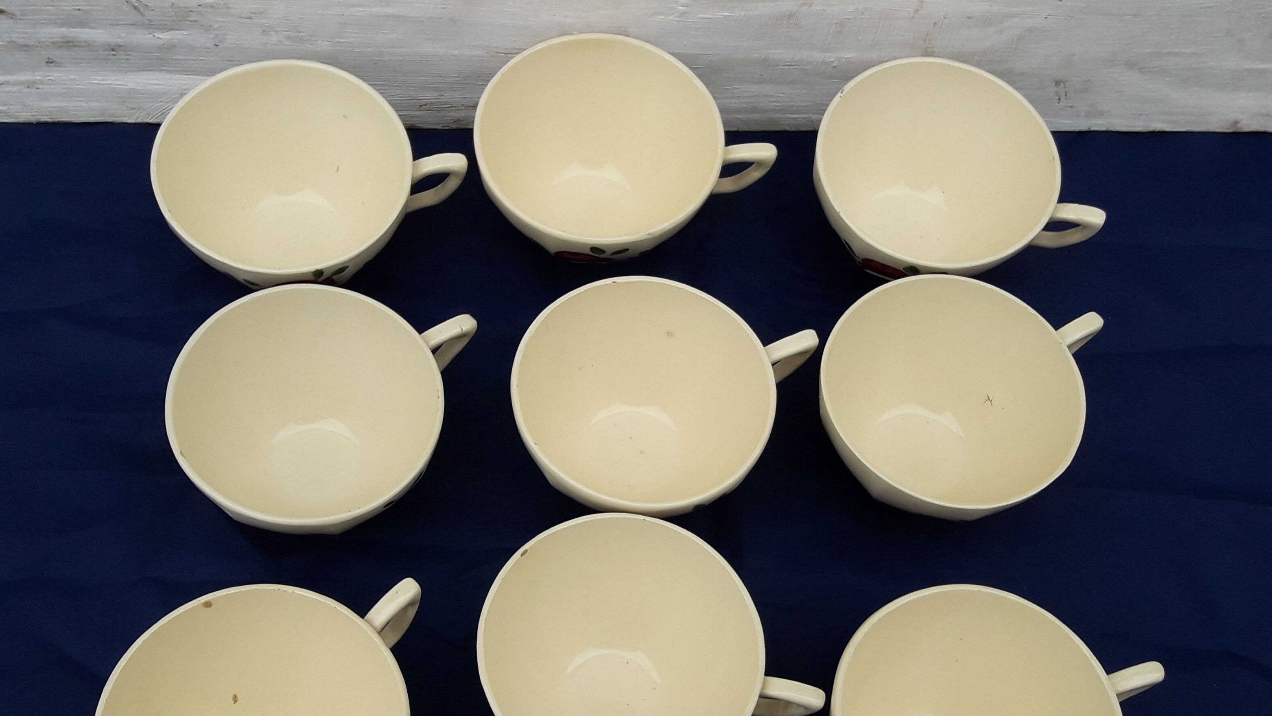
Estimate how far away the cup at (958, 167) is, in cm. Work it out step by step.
Edges: (825, 211), (1104, 213)
True size ≈ 11.7 cm
Size in the image = √((1104 - 825)² + (213 - 211)²) = 279 px
Focal length ≈ 1360 px
Depth = focal length × true size / size in the image = 1360 × 11.7 / 279 = 57.0 cm
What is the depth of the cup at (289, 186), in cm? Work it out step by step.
Edges: (150, 173), (466, 173)
True size ≈ 12.9 cm
Size in the image = 466 - 150 = 316 px
Depth = focal length × true size / size in the image = 1360 × 12.9 / 316 = 55.5 cm
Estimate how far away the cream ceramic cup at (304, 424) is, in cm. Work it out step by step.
Edges: (165, 409), (443, 409)
True size ≈ 10.8 cm
Size in the image = 443 - 165 = 278 px
Depth = focal length × true size / size in the image = 1360 × 10.8 / 278 = 52.8 cm
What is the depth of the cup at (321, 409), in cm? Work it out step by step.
Edges: (165, 407), (442, 407)
True size ≈ 10.7 cm
Size in the image = 442 - 165 = 277 px
Depth = focal length × true size / size in the image = 1360 × 10.7 / 277 = 52.5 cm
